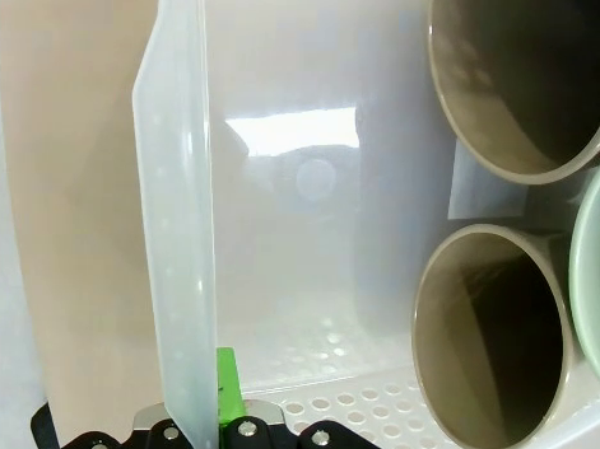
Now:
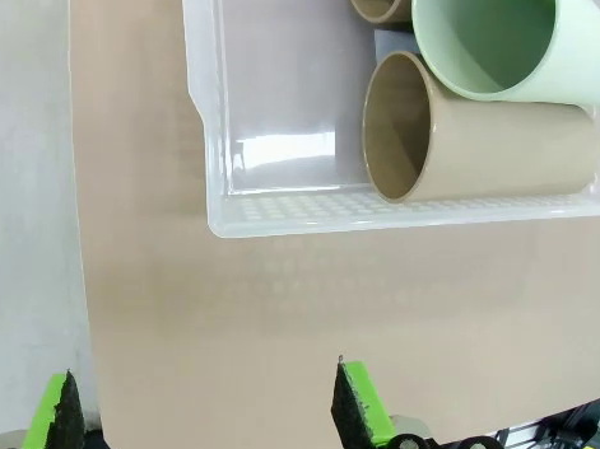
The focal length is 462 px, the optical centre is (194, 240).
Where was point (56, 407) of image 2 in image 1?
on the gripper
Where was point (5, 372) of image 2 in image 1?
[0, 314]
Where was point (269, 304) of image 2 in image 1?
hidden
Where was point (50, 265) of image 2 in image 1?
hidden
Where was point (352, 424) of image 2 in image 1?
on the gripper
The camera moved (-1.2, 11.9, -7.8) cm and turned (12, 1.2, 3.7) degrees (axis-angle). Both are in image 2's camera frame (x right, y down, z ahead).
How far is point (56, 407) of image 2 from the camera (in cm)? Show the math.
In image 1: it moves with the camera, so can't triangulate
Estimated depth ≈ 11.1 cm
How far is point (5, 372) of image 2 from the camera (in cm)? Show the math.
In image 1: (0, 314)
Lens distortion: too large to triangulate
Estimated depth ≈ 124.8 cm
